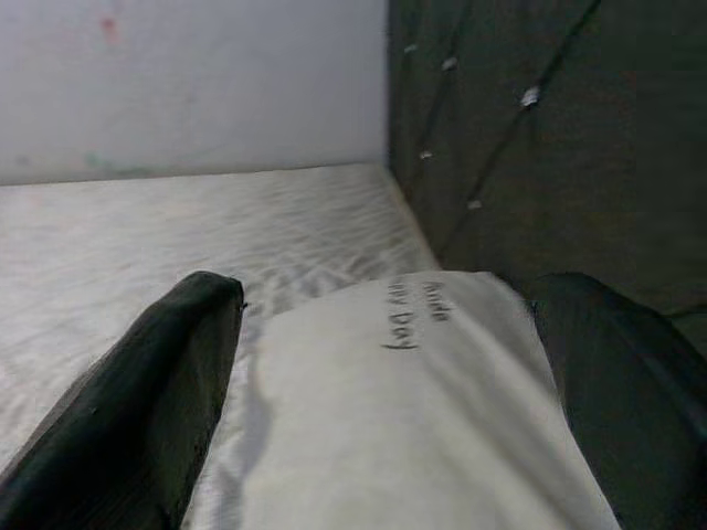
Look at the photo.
Camera distance of point (x=339, y=184)?
A: 1129 millimetres B: 471 millimetres C: 730 millimetres
A: 1129 millimetres
does point (x=360, y=369) exceed 900 millimetres in distance from the camera
A: Yes B: No
B: No
Can you tell how far point (x=197, y=215) is from the camera?
A: 466 millimetres B: 99 millimetres C: 1014 millimetres D: 215 millimetres
C: 1014 millimetres
Measure point (x=548, y=39) to point (x=360, y=369), straight line.
A: 129 millimetres B: 210 millimetres C: 341 millimetres
C: 341 millimetres
Estimate depth: point (x=677, y=220).
A: 596 millimetres B: 280 millimetres C: 132 millimetres D: 1268 millimetres
B: 280 millimetres
the depth at point (x=546, y=513)?
A: 269 millimetres B: 147 millimetres
A: 269 millimetres
